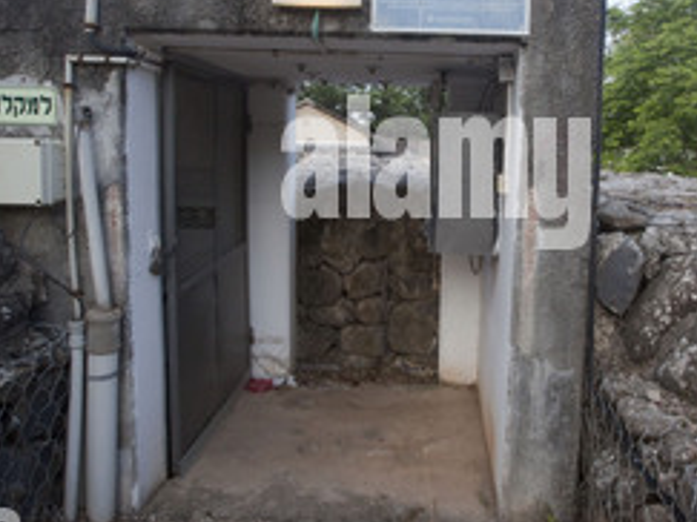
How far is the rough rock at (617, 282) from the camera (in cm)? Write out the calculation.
Endpoints: (622, 239), (622, 315)
True span ≈ 39.1 cm
Apparent span = 315 - 239 = 76 px
Focal length ≈ 600 px
Distance = focal length * true span / apparent span = 600 * 39.1 / 76 = 308.7 cm
